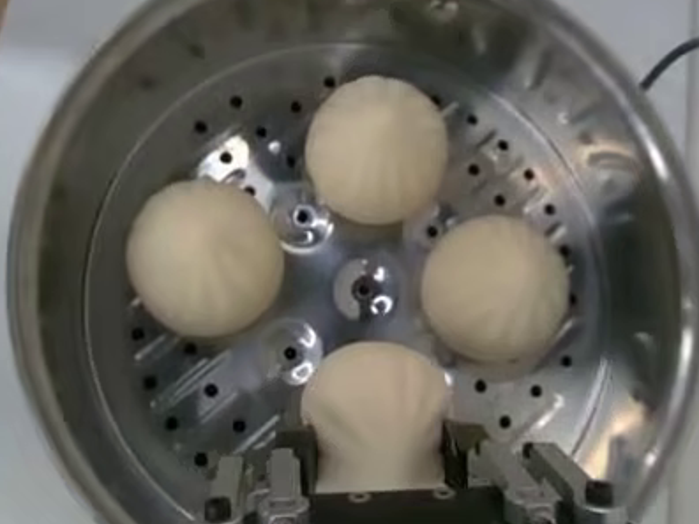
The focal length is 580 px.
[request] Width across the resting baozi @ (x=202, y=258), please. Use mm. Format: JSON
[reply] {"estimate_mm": 74}
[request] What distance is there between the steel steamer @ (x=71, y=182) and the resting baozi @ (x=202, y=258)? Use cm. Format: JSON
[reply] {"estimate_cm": 6.5}
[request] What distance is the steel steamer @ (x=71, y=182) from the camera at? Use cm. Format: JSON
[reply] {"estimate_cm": 25.4}
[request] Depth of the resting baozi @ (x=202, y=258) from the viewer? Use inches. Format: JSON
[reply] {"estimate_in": 10.3}
